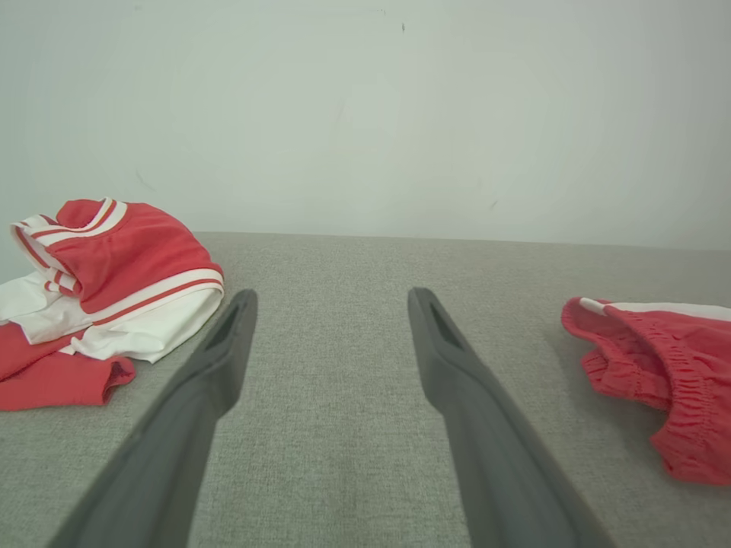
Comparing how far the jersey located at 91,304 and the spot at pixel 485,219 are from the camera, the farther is the spot at pixel 485,219.
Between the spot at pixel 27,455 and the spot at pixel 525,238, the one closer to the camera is the spot at pixel 27,455.
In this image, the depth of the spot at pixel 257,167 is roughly 59.5 centimetres.
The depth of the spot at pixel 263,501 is 18.2 centimetres.
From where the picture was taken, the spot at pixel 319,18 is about 51.5 centimetres away.
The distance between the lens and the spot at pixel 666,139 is 63.0 centimetres.
